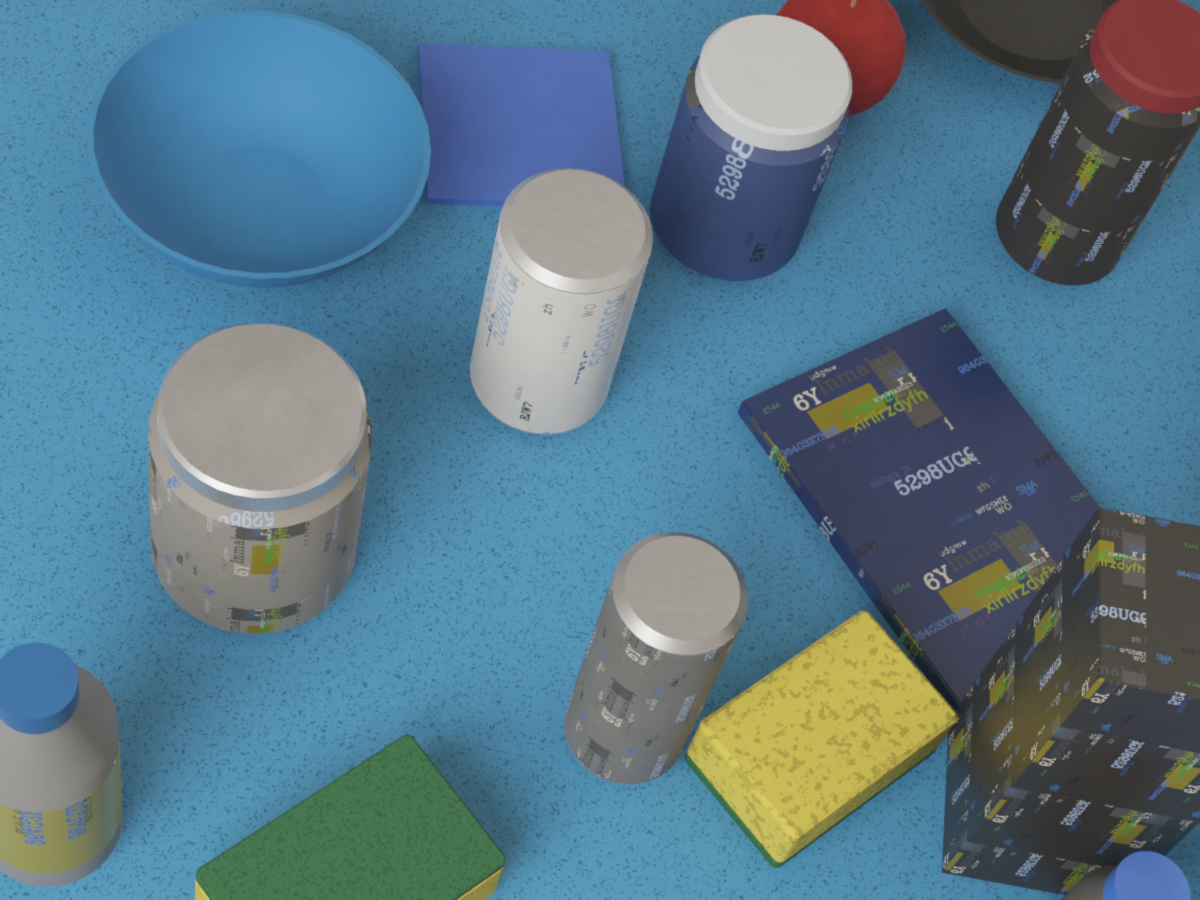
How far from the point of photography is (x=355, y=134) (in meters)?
1.094

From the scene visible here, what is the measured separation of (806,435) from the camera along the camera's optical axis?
3.455ft

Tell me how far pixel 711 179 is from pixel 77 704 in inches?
15.71

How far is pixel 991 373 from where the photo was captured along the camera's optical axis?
1089mm

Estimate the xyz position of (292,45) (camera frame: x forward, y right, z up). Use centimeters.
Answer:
(109.0, -14.9, 19.6)

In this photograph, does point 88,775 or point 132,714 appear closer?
point 88,775

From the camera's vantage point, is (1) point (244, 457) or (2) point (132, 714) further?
(2) point (132, 714)

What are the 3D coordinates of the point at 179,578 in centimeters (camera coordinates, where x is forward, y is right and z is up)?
(94.0, -17.6, -5.4)

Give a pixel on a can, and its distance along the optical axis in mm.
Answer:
(654, 656), 852 mm

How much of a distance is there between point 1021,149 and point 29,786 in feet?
2.067

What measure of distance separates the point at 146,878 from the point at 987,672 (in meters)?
0.357

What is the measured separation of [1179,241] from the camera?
1166mm

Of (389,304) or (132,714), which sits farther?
(389,304)

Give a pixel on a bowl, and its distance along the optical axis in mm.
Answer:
[258,147], 1097 mm

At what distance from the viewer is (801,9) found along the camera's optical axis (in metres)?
1.130

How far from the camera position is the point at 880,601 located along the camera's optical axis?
3.339ft

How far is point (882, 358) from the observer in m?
1.084

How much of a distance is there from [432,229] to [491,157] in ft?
0.172

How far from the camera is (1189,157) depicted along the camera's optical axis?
47.17 inches
